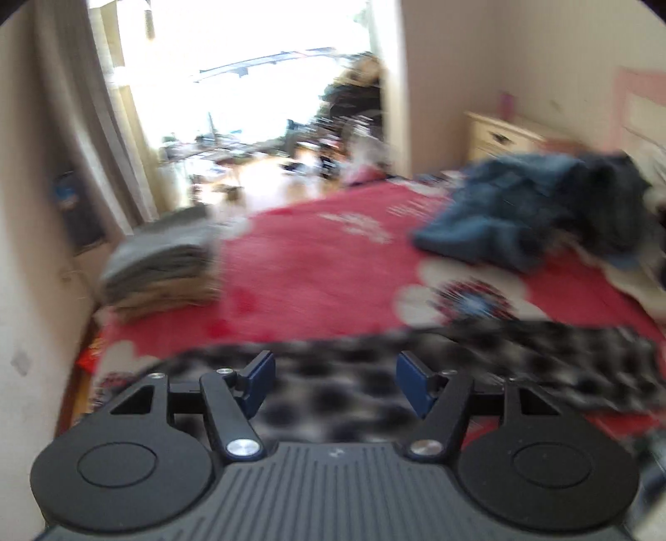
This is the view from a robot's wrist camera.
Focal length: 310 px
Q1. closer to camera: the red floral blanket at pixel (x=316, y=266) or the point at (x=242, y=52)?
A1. red floral blanket at pixel (x=316, y=266)

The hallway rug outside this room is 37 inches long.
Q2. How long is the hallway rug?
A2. 37 inches

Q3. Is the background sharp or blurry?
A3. Blurry

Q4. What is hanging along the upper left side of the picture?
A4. A curtain

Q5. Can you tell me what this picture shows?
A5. A black gripper with blue-tipped fingers is held over a bed with a red floral cover and clothes on it, in a bright room opening onto a cluttered area by a window.

